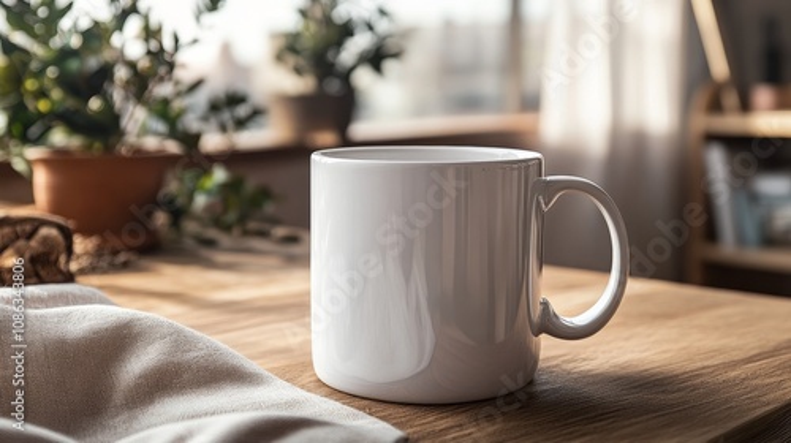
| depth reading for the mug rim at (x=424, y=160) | 59.9 cm |
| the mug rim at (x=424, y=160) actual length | 8.7 cm |
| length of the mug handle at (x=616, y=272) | 5.9 cm |
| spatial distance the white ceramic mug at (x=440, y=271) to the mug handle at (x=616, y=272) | 7.2 cm |
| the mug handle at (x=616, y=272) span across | 3.5 cm |
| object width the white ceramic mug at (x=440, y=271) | 11.1 cm |
